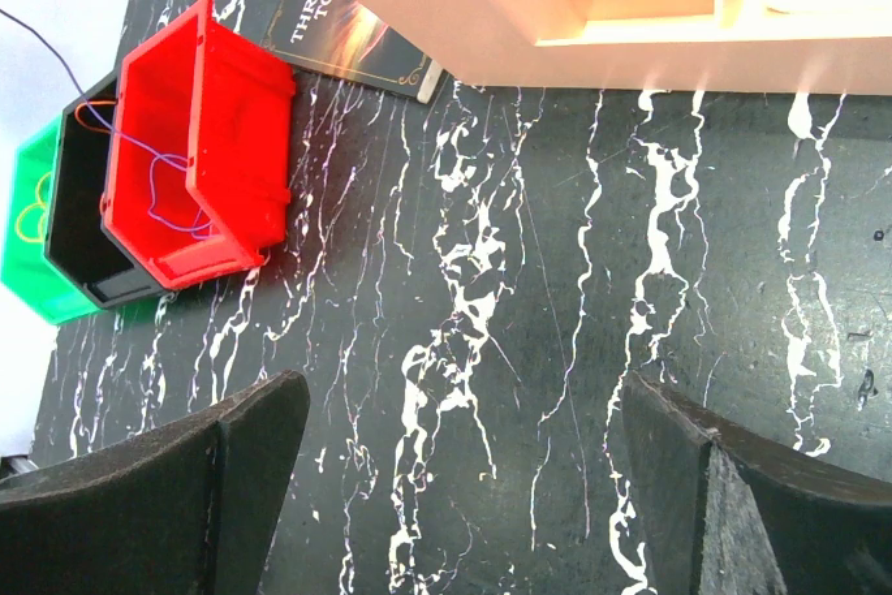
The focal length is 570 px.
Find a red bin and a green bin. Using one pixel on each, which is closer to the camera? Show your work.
Red bin: at (206, 91), depth ≈ 36.8 cm
Green bin: at (34, 279), depth ≈ 56.8 cm
Compare the depths: 36.8 < 56.8
Closer: red bin
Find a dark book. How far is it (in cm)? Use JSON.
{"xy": [328, 38], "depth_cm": 41.2}
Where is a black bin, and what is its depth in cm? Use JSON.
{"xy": [91, 259], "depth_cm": 50.3}
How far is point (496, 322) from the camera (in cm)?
30.0
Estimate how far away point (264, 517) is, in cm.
12.0
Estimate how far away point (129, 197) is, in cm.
42.1
